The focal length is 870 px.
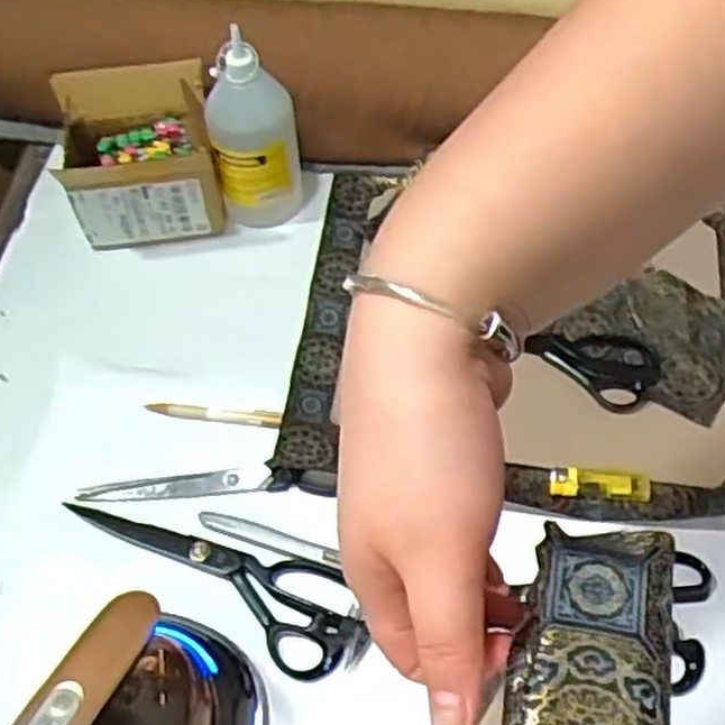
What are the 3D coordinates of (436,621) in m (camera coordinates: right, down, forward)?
(0.023, 0.080, 0.268)

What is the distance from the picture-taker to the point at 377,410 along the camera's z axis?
0.271m

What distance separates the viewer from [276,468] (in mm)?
691

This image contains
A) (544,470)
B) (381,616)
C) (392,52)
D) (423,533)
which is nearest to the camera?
(423,533)

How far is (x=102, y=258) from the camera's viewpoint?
2.617ft

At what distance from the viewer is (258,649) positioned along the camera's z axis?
0.617 m

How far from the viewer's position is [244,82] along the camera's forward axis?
27.82 inches

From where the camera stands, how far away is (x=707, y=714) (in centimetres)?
59.6

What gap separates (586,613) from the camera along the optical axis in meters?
0.285

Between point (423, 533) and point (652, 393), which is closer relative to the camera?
point (423, 533)

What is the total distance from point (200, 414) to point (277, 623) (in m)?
0.190

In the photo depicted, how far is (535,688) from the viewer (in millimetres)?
274

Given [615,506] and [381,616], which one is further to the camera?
[615,506]

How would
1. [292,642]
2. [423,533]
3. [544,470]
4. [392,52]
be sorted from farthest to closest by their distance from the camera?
[392,52] > [544,470] > [292,642] > [423,533]

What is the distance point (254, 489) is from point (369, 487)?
1.405 feet

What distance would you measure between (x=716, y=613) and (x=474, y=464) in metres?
0.453

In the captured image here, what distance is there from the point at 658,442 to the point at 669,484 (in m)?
0.037

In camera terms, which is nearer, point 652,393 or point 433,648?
point 433,648

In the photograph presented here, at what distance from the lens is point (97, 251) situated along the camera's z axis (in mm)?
801

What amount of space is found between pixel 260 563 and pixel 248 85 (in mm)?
381

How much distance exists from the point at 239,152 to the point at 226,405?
0.219 metres

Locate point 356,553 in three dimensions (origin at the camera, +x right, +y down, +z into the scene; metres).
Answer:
(-0.002, 0.063, 0.284)

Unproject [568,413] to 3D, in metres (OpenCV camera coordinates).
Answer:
(0.168, 0.042, 0.706)
